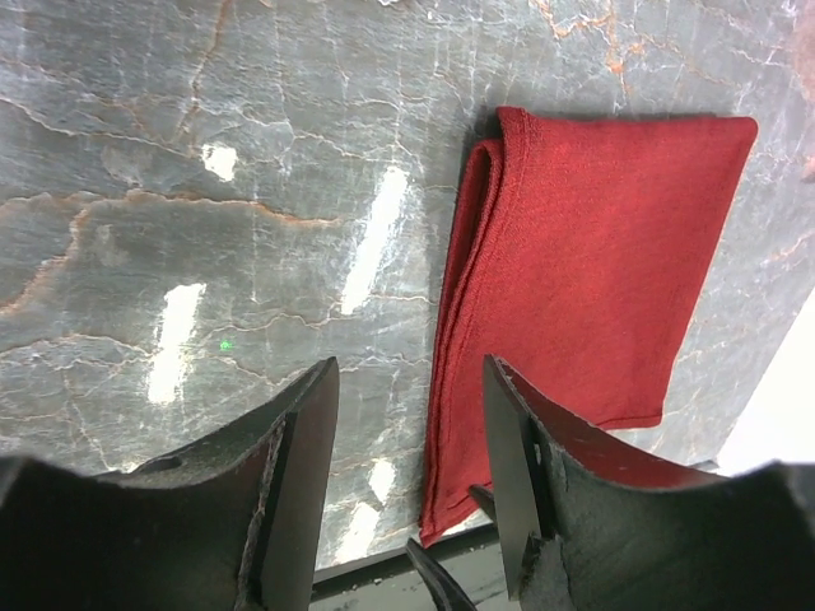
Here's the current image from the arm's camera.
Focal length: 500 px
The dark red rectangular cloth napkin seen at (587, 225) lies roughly 15 cm from the fingertips.
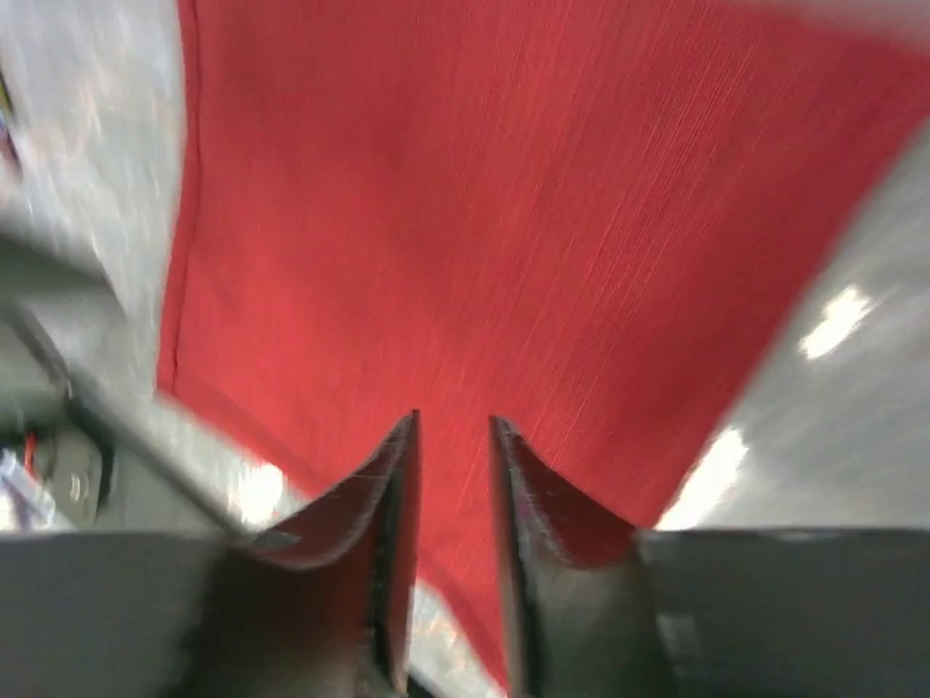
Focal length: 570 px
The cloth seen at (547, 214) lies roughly 8 cm from the fingertips.
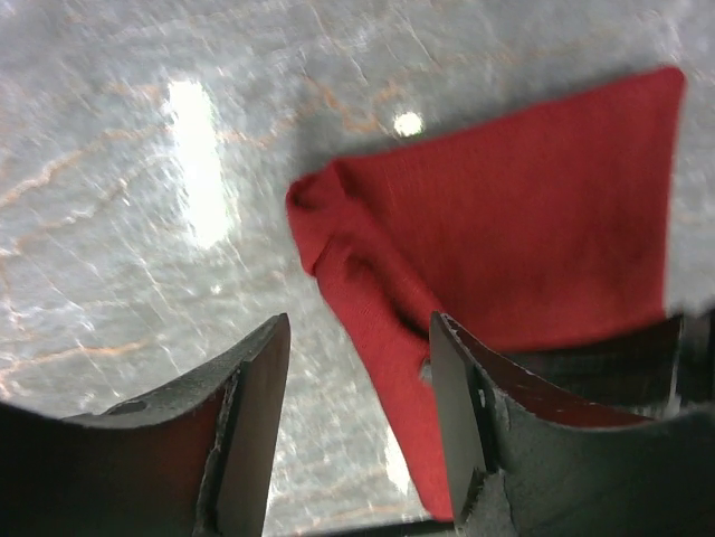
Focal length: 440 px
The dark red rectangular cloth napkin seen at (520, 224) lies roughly 13 cm from the fingertips.
